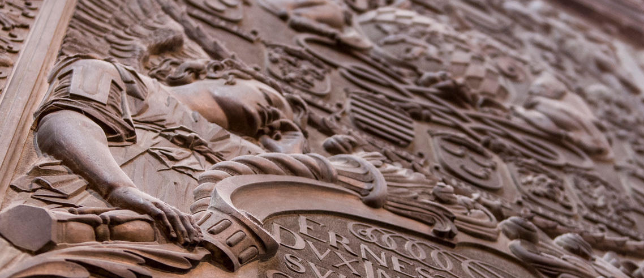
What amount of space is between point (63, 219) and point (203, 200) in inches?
21.5

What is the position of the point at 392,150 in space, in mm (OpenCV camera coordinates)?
(349, 58, 4122)

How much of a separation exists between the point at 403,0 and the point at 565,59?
1738mm

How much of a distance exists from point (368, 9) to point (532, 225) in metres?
2.47

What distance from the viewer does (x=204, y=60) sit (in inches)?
155

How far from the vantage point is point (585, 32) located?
756 centimetres

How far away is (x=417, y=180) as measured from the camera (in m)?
3.72

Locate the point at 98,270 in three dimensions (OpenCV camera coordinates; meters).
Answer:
(-0.60, 0.36, 2.35)

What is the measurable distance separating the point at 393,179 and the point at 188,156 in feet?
3.02

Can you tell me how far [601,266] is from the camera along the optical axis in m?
3.77

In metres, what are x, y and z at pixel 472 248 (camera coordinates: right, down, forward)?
(0.65, 0.47, 3.54)

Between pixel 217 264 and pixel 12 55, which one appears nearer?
pixel 217 264

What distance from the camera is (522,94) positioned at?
5741mm

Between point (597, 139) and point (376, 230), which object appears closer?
point (376, 230)

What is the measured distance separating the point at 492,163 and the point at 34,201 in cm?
272

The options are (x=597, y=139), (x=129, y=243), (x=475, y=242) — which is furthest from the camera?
(x=597, y=139)

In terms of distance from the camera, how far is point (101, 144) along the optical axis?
112 inches

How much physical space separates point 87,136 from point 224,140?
648 mm

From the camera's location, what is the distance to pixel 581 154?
17.4 feet

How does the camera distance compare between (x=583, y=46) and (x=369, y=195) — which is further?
(x=583, y=46)

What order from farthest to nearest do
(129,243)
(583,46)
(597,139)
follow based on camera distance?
(583,46) → (597,139) → (129,243)

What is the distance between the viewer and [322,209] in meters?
3.19

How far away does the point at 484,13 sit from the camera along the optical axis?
6.97m
